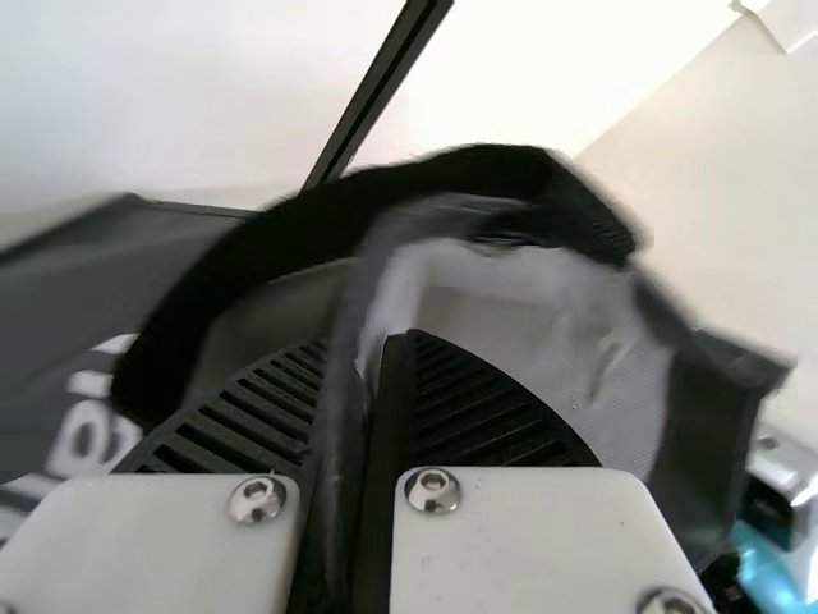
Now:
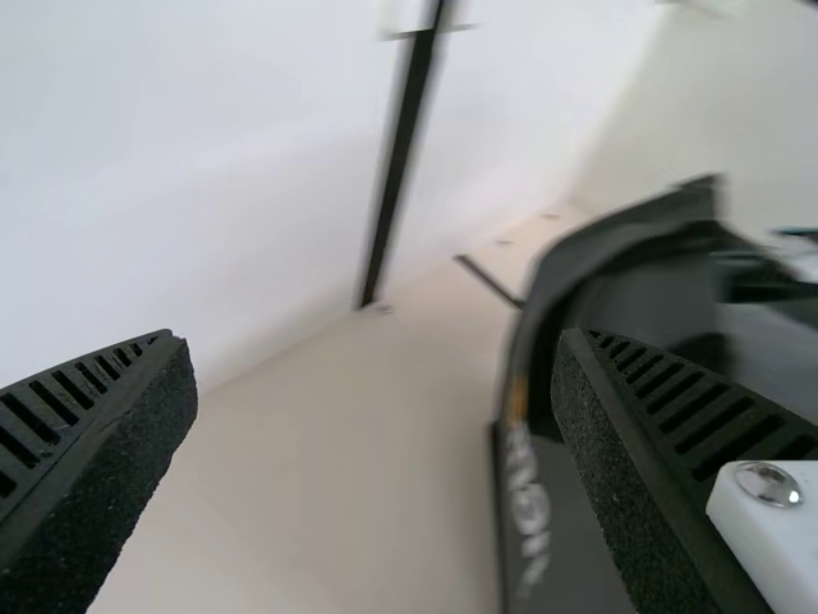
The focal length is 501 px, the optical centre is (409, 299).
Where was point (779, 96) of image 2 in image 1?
[800, 156]
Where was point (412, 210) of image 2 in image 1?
[394, 120]
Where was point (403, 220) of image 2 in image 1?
[380, 128]
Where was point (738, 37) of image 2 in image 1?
[790, 78]
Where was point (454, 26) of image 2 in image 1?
out of view
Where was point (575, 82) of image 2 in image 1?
[618, 54]
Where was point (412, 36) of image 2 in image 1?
out of view
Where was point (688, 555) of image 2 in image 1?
on the gripper
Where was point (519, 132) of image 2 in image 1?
[540, 83]
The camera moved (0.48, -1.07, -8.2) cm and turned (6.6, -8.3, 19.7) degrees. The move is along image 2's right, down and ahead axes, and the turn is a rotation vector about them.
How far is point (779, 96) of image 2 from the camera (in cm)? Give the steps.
Same point in image 1: (800, 156)
Lens distortion: small
Corrected for the turn = (800, 156) rotated by (-6.6, 8.3, -19.7) degrees = (838, 57)
Parallax in x = 838 - 779 = 59 px
Pixels from centre = 838 - 409 = 429 px
Depth = (focal length * move right - pixels from centre * move ahead) / parallax = (501 * 0.48 - 429 * (-8.2)) / 59 = (240.48 - (-3517.8)) / 59 = 3758.28 / 59 = 63.7 cm
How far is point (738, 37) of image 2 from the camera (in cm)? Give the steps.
Same point in image 1: (790, 78)
Lens distortion: small
Corrected for the turn = (790, 78) rotated by (-6.6, 8.3, -19.7) degrees = (791, -10)
Parallax in x = 791 - 738 = 53 px
Pixels from centre = 791 - 409 = 382 px
Depth = (focal length * move right - pixels from centre * move ahead) / parallax = (501 * 0.48 - 382 * (-8.2)) / 53 = (240.48 - (-3132.4)) / 53 = 3372.88 / 53 = 63.6 cm
